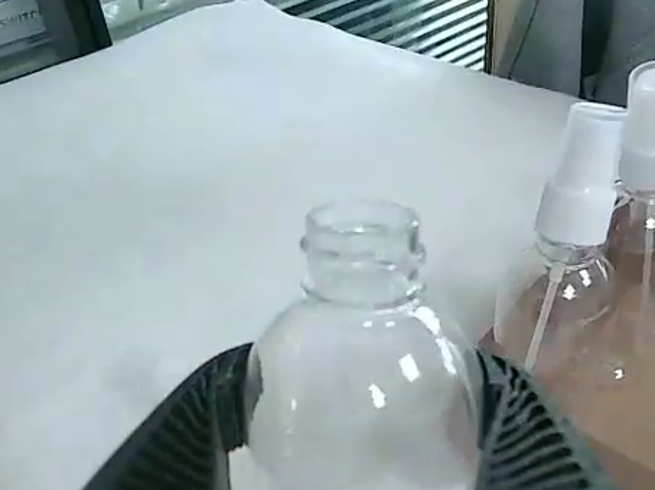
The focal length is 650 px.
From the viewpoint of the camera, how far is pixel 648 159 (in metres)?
0.23

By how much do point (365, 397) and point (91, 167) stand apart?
1.406ft

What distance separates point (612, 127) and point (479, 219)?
0.22 meters

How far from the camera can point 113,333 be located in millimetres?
351

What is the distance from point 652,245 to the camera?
25.9 centimetres

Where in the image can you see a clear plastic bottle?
(364,392)

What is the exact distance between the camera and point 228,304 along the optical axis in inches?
14.34

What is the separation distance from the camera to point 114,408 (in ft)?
1.02

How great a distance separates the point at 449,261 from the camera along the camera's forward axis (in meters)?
0.39

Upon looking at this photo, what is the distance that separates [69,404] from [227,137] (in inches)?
10.57

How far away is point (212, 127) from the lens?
540 mm

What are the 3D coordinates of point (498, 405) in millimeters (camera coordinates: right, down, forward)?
(30, 28, 111)

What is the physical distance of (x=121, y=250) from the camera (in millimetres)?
411

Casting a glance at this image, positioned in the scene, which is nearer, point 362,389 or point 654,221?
point 362,389

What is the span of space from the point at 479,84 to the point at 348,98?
0.12m

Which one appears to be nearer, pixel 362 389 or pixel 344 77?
pixel 362 389

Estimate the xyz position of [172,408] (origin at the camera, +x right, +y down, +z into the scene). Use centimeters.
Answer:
(-2.6, 2.7, 10.9)

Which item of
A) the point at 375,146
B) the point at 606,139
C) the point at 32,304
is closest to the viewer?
the point at 606,139
